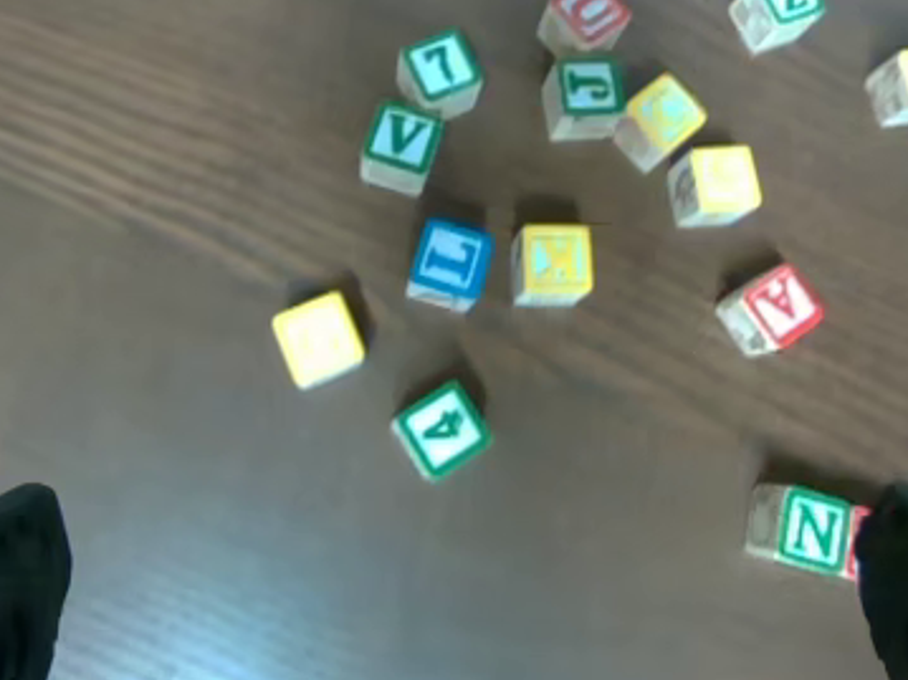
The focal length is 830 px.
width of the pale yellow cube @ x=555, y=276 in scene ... 3 cm
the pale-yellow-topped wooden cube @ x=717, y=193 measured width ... 4 cm
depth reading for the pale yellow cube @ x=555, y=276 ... 36 cm
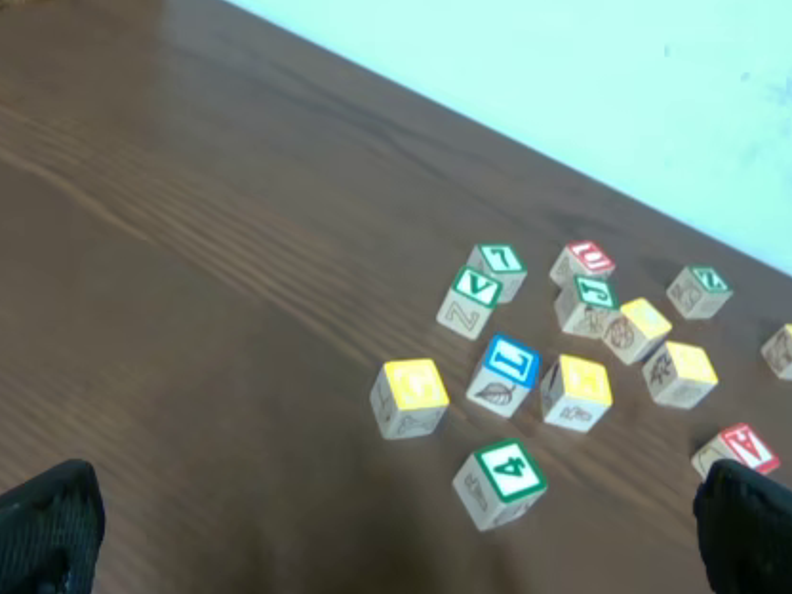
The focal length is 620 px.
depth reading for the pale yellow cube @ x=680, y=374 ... 39 cm
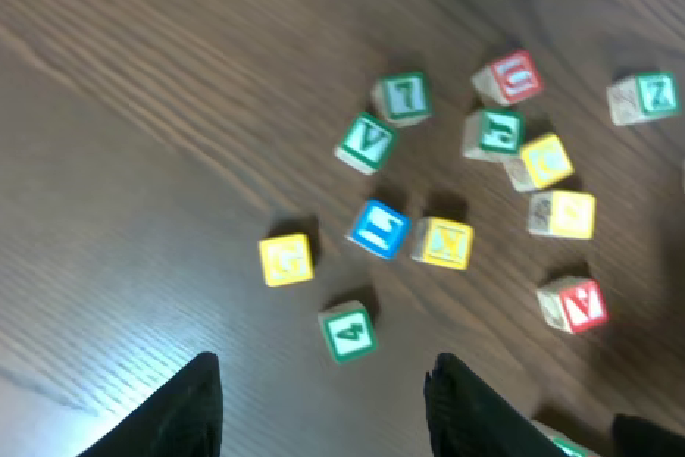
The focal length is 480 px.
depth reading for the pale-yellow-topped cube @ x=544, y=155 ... 33 cm
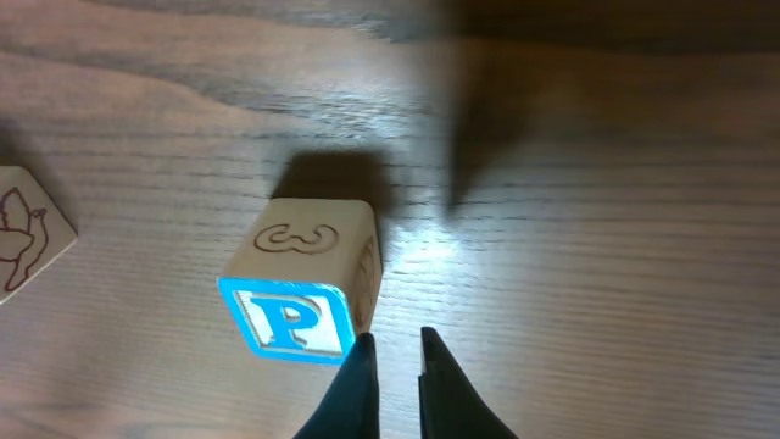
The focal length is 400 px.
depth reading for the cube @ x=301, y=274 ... 9 cm
